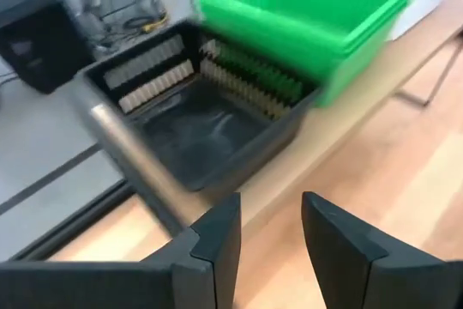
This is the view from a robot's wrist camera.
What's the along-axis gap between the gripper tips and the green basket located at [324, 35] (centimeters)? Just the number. 9.7
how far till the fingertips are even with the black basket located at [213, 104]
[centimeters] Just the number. 16.1
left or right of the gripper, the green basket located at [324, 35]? right
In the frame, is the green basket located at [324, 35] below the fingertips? no
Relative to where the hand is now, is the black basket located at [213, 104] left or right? left
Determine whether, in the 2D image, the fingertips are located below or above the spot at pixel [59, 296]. above
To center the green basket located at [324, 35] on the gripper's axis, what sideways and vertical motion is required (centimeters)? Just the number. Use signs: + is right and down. (4.1, -6.8)
